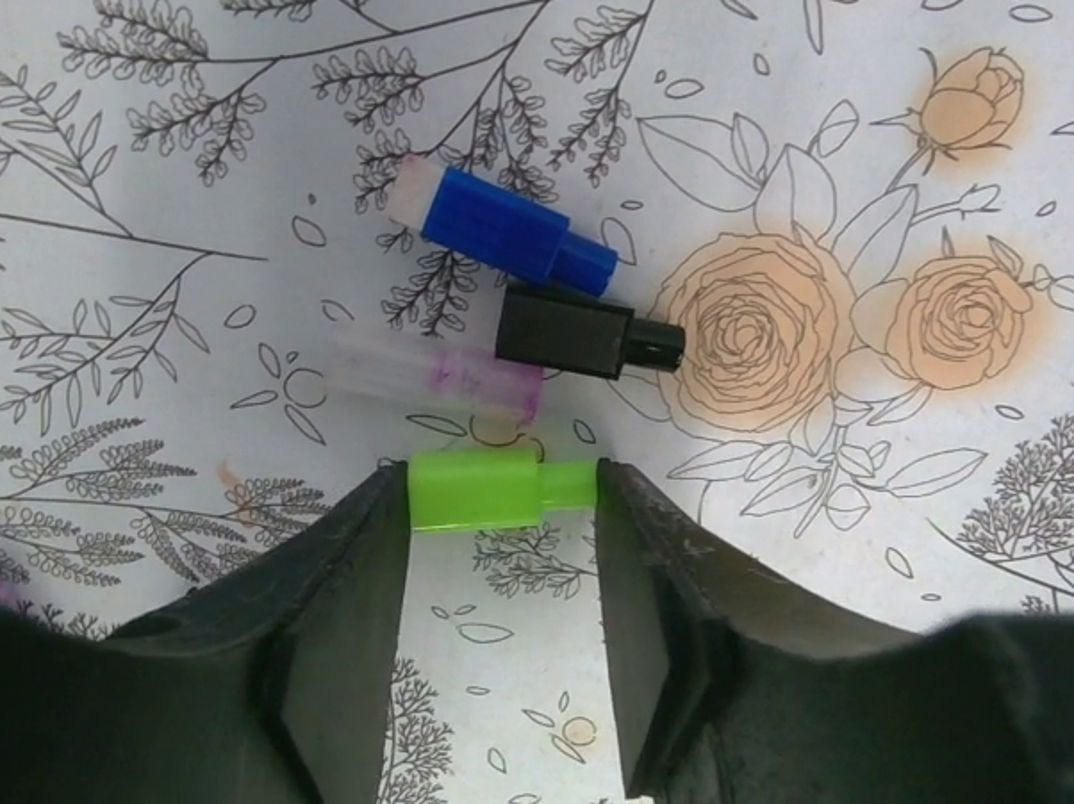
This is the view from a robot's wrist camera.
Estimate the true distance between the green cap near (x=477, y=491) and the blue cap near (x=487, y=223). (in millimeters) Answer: 48 millimeters.
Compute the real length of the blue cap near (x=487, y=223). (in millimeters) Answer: 33 millimeters.
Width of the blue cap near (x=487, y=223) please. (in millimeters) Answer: 12 millimeters.
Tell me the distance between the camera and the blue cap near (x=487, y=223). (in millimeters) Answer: 128 millimeters.
